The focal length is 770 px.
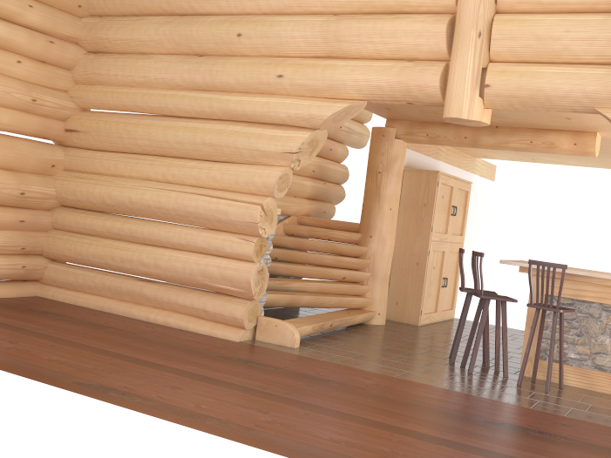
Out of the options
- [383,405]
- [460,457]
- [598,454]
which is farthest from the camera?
[383,405]

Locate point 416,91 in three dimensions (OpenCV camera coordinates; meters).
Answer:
(1.11, -1.38, 7.73)

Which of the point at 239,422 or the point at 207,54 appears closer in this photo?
the point at 239,422

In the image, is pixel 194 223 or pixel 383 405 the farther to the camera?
pixel 194 223

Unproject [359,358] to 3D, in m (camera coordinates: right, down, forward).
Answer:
(0.59, 1.41, 8.48)

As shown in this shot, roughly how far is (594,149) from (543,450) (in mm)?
5510

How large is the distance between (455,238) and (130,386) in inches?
317

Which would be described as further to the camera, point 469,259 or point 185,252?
point 469,259

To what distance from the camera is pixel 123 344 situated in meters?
7.56

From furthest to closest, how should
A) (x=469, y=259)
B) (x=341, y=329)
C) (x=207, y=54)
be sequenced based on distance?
1. (x=469, y=259)
2. (x=341, y=329)
3. (x=207, y=54)

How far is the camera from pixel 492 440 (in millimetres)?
5808

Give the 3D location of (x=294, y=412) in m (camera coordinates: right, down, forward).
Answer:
(-0.09, 1.38, 5.86)

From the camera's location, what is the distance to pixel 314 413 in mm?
5910

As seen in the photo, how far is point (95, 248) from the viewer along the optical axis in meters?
9.55

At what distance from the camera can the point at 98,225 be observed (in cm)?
956

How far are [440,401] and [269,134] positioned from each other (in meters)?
3.49

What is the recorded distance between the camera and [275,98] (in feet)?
27.9

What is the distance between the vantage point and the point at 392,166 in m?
11.4

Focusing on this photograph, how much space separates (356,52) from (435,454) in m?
4.45

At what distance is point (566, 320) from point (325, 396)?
3.47m

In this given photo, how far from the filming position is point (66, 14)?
9670mm

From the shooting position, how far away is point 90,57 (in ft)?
32.1

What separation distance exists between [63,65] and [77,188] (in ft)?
5.16
